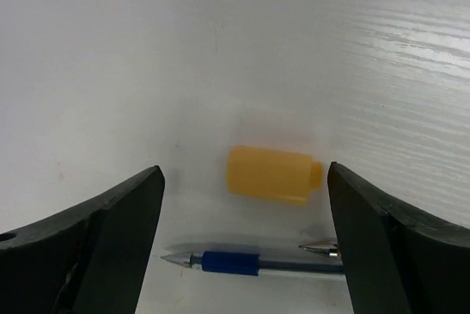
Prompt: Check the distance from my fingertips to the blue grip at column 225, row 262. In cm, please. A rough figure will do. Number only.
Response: 5

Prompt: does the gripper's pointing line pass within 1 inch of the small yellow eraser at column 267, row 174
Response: yes

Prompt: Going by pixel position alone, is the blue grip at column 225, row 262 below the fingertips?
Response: yes

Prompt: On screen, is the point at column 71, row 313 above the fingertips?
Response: no

